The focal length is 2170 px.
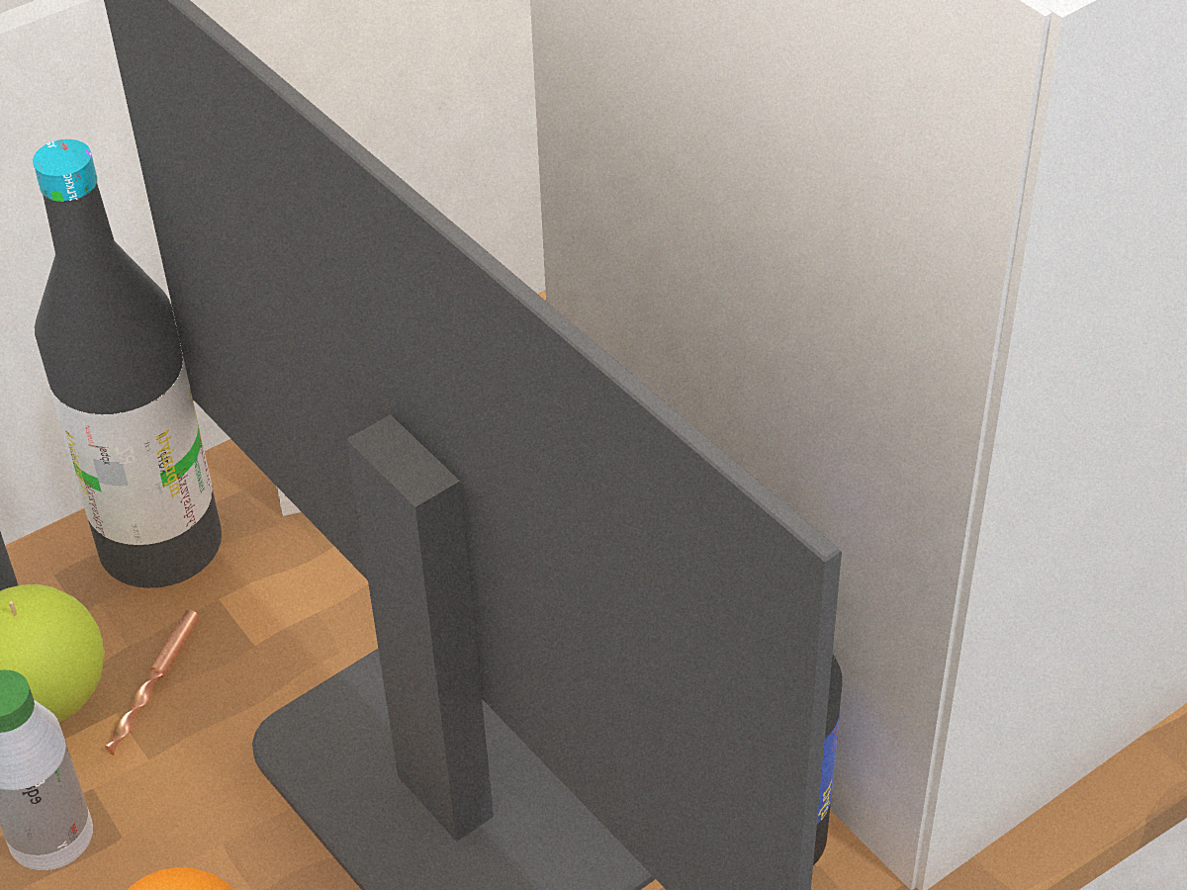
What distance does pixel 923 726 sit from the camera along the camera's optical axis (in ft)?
3.478

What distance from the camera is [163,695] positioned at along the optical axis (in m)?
1.257

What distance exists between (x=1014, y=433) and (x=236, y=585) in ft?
1.867

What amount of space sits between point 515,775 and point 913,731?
24.2 cm

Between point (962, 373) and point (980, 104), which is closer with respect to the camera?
point (980, 104)

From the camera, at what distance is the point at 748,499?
778 millimetres

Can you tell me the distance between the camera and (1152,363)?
3.123ft

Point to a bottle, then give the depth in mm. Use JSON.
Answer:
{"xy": [121, 389], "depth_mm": 1192}

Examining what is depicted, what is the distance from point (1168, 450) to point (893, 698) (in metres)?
0.181

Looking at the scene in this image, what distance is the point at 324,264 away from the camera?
3.269 ft

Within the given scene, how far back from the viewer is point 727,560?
0.814 meters

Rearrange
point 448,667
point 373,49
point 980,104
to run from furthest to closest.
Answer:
1. point 373,49
2. point 448,667
3. point 980,104

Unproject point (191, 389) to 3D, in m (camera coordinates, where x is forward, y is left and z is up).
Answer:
(1.257, 0.232, 0.032)

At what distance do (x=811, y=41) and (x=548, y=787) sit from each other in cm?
49.0

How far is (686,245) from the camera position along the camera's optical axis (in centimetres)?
103.2

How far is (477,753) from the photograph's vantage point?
44.61 inches

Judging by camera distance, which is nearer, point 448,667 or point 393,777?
point 448,667

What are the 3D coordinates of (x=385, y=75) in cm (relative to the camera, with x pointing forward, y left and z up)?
(153.1, 14.7, 26.0)
